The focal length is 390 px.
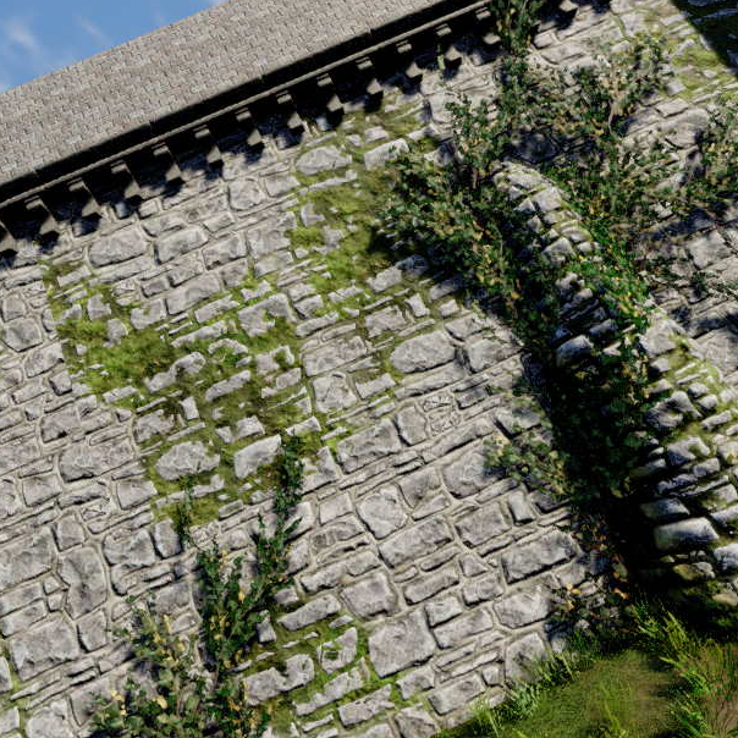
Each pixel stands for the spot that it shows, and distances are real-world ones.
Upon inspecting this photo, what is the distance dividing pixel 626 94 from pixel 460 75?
11.8 ft

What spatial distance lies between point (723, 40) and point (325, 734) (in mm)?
16364

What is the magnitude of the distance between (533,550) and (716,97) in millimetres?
10515

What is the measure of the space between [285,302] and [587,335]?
5.84 metres

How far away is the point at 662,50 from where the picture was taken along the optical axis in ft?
29.0

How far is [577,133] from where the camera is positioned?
810cm

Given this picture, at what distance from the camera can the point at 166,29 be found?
9.34 metres

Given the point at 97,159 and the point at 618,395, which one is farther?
the point at 97,159

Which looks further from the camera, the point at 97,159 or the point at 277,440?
the point at 97,159

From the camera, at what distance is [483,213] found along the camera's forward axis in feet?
26.8

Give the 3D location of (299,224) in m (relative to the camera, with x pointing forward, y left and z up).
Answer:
(8.56, 1.50, 3.17)

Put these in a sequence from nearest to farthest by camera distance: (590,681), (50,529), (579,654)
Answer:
(590,681) → (579,654) → (50,529)

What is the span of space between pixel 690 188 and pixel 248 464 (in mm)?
10205

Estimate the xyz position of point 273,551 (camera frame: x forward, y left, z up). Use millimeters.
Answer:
(6965, 1693, -3235)

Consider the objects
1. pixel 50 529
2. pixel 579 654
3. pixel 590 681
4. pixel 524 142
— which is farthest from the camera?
pixel 524 142

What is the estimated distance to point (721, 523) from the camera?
5.75 meters

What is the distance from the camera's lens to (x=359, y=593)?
6.94 meters

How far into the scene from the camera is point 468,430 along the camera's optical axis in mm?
7388

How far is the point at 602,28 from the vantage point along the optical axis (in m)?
9.09

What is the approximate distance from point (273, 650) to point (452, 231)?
27.7ft

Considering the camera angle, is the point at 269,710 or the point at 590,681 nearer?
the point at 590,681

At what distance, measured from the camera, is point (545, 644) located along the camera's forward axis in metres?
6.56

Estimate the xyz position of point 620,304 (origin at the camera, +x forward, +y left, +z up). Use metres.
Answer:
(6.66, -4.33, 1.11)
